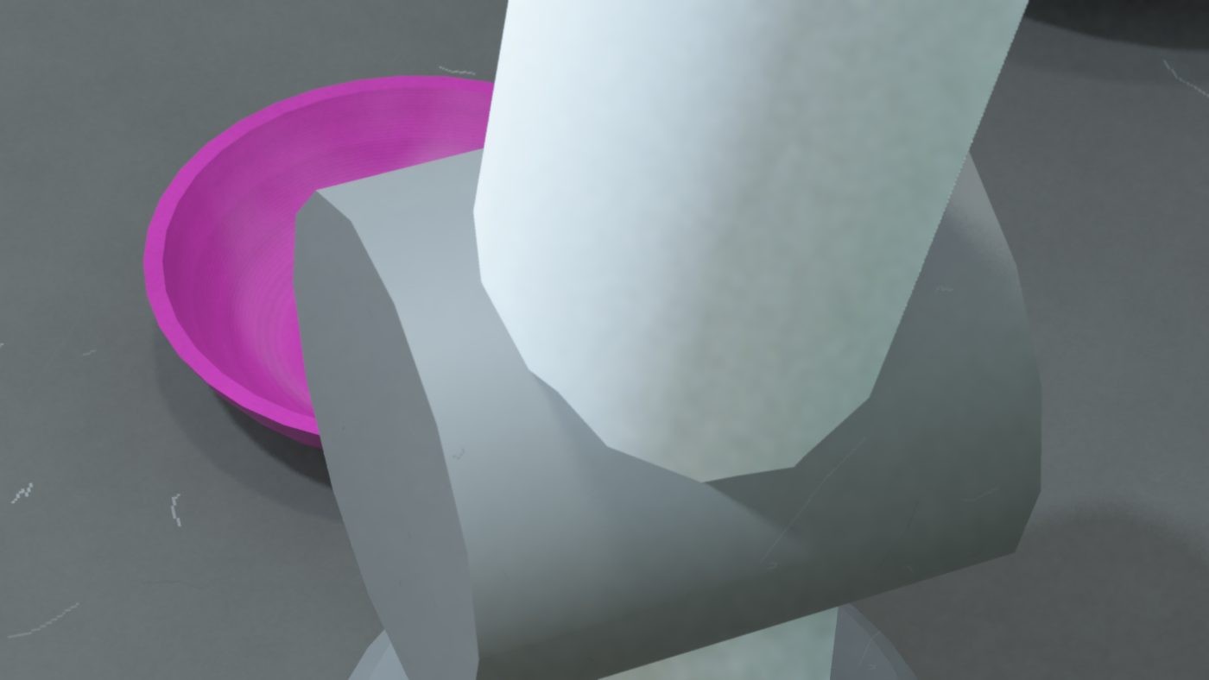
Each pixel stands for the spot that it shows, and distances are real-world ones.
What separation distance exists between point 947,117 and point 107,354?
0.837 ft

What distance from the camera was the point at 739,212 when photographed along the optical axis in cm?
30.3

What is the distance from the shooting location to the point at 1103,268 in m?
0.547

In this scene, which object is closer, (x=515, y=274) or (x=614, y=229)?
(x=614, y=229)

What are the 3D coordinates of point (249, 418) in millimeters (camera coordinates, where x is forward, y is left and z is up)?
(517, 57, -13)

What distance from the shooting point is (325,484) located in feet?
1.665

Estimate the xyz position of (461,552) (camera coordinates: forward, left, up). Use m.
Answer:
(0.343, 0.015, -0.023)

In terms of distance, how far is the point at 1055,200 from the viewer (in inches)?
22.01

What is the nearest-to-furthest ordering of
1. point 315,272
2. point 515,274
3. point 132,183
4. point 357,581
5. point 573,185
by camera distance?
point 573,185, point 515,274, point 315,272, point 357,581, point 132,183

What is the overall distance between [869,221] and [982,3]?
3.3 cm

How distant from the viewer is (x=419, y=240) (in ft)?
1.149

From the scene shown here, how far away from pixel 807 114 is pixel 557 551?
0.247 feet

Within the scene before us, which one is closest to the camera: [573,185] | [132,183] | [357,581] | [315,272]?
[573,185]

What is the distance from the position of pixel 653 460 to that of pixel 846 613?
4.19 inches

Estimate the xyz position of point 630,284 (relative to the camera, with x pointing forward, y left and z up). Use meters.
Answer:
(0.319, -0.003, 0.006)

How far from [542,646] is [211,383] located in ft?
0.496

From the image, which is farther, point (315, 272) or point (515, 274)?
point (315, 272)

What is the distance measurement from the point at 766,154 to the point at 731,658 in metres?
0.101

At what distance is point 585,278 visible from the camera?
0.323 meters

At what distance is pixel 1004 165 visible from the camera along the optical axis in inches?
22.26

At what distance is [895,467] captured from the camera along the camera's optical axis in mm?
358

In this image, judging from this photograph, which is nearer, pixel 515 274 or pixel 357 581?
pixel 515 274

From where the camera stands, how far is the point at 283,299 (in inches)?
20.88
